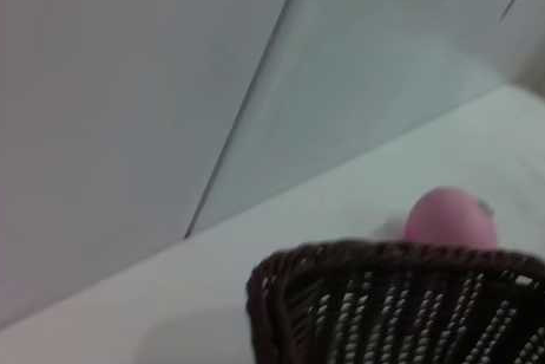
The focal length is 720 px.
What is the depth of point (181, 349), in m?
0.38
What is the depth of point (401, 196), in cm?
58.9
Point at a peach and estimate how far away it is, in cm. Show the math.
Position in the image: (450, 218)
Edges: (410, 213), (493, 220)
Size in pixels = √((493 - 410)² + (220 - 213)²) = 83 px
Real size ≈ 5.7 cm
Depth = focal length · real size / size in pixels = 720 · 5.7 / 83 = 49.4 cm
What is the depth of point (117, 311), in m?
0.39
